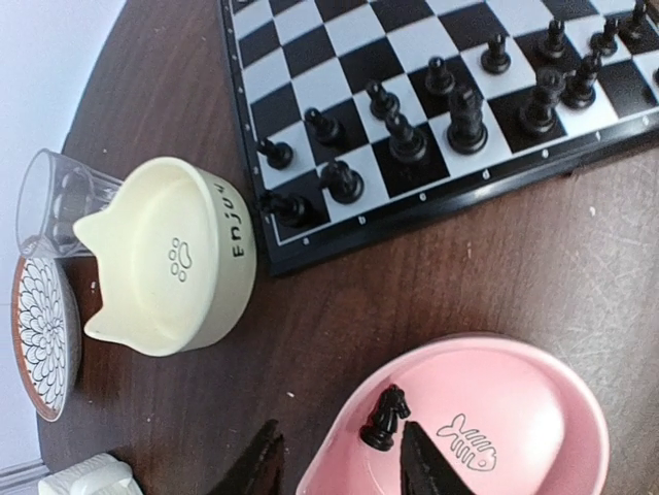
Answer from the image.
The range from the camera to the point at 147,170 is 0.206 m.
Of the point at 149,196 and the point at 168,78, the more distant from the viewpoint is the point at 168,78.
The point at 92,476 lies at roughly 0.195 m from the camera.
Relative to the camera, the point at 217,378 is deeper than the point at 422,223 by 0.054 m.
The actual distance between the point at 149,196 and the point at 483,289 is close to 0.229 m.
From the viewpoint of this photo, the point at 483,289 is 0.161 m away.
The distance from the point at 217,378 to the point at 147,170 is 0.149 m.
